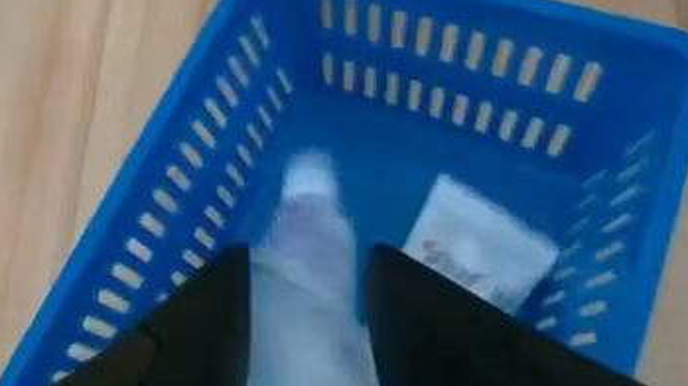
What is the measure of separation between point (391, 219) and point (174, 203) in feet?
0.216

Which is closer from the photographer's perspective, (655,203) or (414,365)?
(414,365)

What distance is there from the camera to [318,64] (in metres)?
0.199

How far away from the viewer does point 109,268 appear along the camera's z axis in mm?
144

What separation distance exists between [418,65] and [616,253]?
0.235 ft

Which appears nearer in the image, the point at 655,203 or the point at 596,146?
the point at 655,203

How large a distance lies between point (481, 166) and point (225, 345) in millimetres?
140

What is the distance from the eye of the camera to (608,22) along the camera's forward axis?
0.503ft

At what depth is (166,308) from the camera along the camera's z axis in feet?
0.259

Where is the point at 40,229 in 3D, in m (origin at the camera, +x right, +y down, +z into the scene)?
(-0.101, 0.012, 0.202)

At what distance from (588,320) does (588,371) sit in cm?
8.2

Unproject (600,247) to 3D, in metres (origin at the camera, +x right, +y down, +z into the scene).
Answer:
(0.058, 0.012, 0.157)

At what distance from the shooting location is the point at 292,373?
0.507 ft

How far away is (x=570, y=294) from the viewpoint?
0.531 ft

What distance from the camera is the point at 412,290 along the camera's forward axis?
0.088 metres

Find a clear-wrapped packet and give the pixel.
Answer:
(296, 298)

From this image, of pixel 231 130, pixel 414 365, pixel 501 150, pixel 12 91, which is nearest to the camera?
pixel 414 365

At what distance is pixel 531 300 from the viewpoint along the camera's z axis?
0.179 metres
